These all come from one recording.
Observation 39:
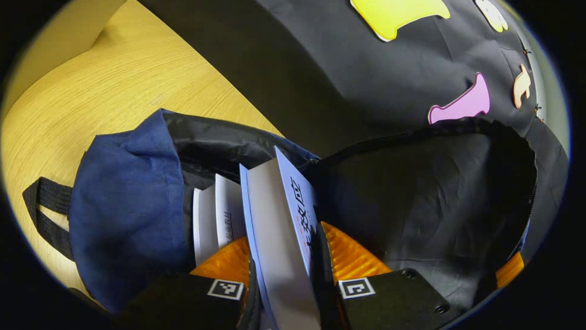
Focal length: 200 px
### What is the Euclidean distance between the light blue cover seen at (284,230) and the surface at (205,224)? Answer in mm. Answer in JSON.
{"answer_mm": 68}

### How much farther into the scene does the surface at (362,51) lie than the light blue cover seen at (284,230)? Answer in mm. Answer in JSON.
{"answer_mm": 192}

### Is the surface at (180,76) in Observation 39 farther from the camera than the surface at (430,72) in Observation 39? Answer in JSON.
{"answer": false}

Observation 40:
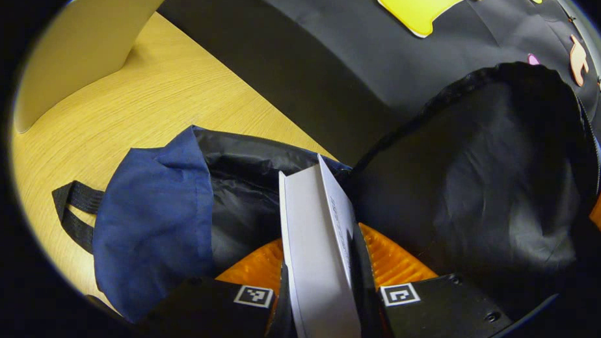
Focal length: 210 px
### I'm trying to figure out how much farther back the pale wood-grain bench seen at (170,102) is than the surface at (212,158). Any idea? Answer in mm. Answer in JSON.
{"answer_mm": 48}

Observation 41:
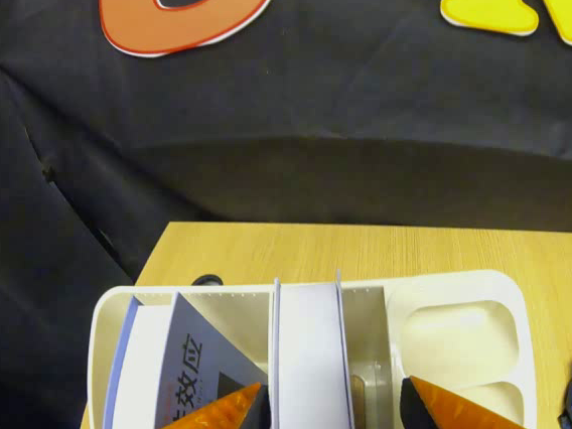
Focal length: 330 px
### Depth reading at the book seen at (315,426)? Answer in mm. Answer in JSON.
{"answer_mm": 106}

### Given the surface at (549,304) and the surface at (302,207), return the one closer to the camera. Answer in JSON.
{"answer": "surface at (549,304)"}

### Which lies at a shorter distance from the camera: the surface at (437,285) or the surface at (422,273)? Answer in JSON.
{"answer": "surface at (437,285)"}

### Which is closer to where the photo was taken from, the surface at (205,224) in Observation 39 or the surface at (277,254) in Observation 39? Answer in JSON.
{"answer": "surface at (277,254) in Observation 39"}

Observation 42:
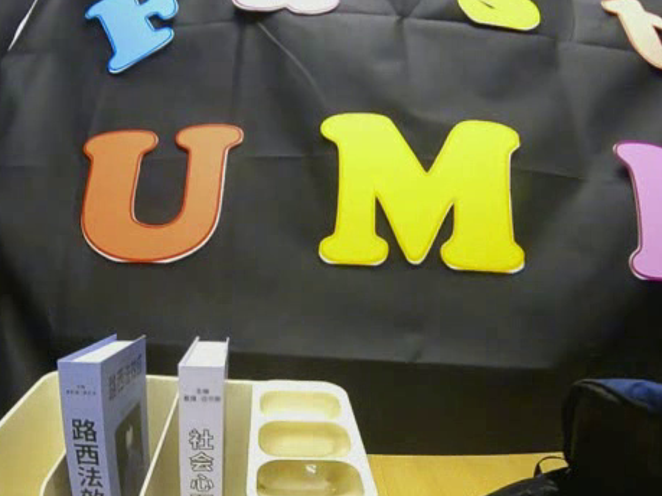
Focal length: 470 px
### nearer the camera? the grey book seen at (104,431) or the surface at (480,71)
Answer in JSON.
{"answer": "grey book seen at (104,431)"}

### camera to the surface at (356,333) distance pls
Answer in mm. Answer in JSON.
{"answer_mm": 718}

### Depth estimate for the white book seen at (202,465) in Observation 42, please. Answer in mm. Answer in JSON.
{"answer_mm": 287}

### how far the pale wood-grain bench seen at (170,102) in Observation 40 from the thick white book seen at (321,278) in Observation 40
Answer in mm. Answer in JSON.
{"answer_mm": 280}

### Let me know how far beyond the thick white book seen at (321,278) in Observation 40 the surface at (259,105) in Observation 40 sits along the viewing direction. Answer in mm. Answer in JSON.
{"answer_mm": 293}

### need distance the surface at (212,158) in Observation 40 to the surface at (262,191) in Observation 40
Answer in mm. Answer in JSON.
{"answer_mm": 63}

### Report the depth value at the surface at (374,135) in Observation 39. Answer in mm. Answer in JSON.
{"answer_mm": 424}

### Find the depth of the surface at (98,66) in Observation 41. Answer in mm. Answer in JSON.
{"answer_mm": 381}

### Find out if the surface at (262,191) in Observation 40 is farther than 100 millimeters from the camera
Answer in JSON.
{"answer": true}

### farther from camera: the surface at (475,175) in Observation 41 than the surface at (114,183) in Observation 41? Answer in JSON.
{"answer": false}

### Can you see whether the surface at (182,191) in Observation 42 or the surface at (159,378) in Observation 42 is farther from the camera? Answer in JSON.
{"answer": "surface at (182,191) in Observation 42"}

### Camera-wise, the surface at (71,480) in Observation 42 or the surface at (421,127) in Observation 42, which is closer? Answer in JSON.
{"answer": "surface at (71,480) in Observation 42"}

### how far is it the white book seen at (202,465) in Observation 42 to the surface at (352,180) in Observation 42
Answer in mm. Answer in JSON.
{"answer_mm": 588}

